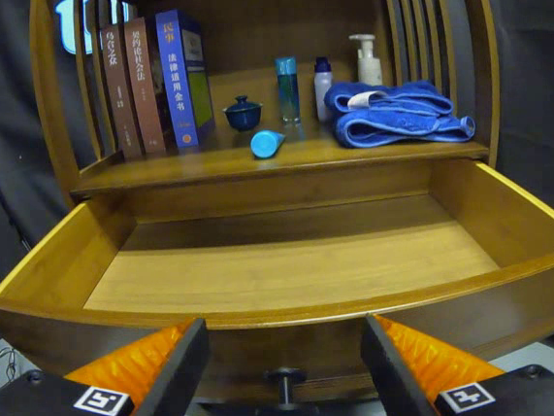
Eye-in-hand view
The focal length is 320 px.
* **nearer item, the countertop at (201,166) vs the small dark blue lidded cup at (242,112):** the countertop
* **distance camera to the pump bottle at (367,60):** 51.5 cm
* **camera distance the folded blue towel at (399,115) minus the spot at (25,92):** -46.4 cm
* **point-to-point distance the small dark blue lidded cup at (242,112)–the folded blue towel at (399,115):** 28.3 cm
